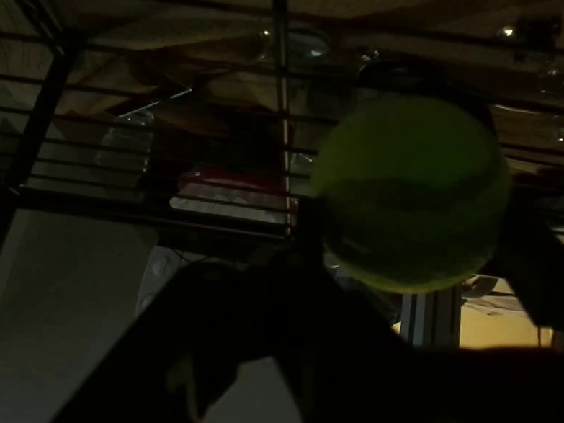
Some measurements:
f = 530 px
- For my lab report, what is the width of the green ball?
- Close to 59 millimetres.
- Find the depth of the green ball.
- The camera is 151 millimetres from the green ball.
